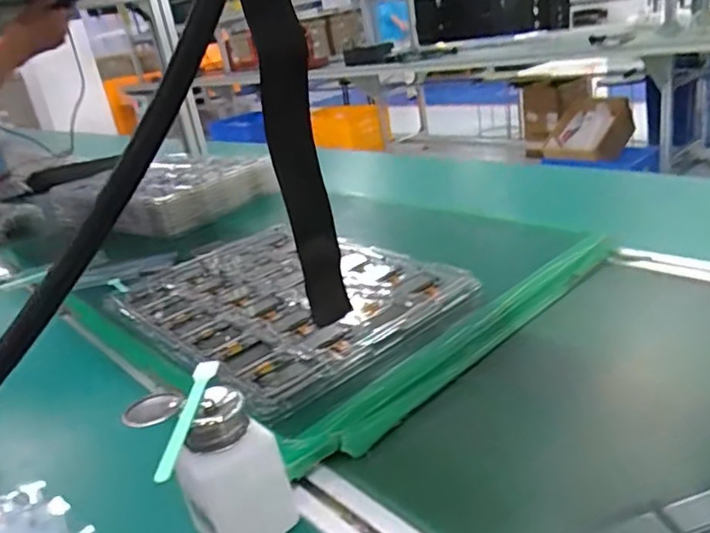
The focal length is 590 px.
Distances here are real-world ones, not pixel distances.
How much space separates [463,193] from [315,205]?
137.6 centimetres

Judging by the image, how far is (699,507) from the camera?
34.9 cm

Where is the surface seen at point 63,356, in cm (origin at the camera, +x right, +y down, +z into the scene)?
(-32.6, 10.1, 66.0)

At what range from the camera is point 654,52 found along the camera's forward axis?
251.2 centimetres

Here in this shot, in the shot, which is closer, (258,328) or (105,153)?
(258,328)

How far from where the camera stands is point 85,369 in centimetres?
63.1

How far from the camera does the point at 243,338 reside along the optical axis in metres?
0.57

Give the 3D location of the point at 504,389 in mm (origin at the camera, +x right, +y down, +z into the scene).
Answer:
(130, 107, 517)

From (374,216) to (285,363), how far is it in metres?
0.42

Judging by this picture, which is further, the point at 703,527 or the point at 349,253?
the point at 349,253

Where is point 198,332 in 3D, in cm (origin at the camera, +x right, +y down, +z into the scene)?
(-15.8, 6.7, 59.7)

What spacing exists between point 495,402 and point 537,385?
0.05m

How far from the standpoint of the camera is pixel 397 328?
0.55 metres

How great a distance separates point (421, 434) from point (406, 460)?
0.03m

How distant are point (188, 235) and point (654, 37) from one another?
232.0 centimetres

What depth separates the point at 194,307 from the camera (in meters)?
0.65

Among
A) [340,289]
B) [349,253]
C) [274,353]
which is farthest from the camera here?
[349,253]

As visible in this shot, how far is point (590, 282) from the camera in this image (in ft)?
2.06

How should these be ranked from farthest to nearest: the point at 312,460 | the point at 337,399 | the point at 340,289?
the point at 337,399 → the point at 312,460 → the point at 340,289

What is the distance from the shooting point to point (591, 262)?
64.5cm

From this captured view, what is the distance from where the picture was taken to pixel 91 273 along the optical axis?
2.766 ft

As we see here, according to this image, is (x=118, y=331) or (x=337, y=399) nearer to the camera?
(x=337, y=399)

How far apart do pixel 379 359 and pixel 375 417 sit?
6.7 centimetres
